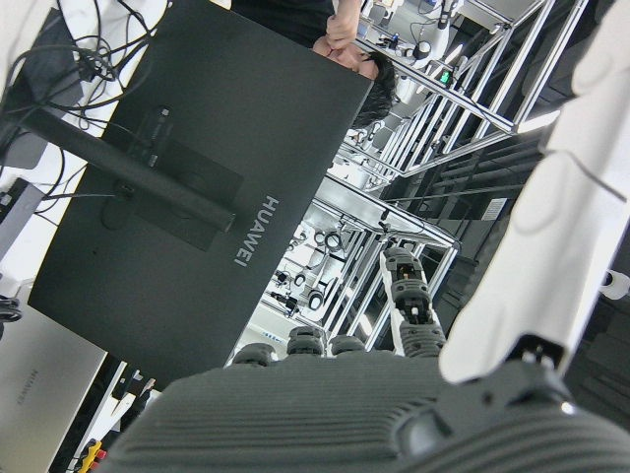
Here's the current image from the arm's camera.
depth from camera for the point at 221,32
26.0in

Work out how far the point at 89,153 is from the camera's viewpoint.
22.3in

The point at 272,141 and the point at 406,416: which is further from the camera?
the point at 272,141

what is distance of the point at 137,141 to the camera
26.2in

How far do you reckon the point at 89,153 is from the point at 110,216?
5.0in

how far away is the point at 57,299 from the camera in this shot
26.9in

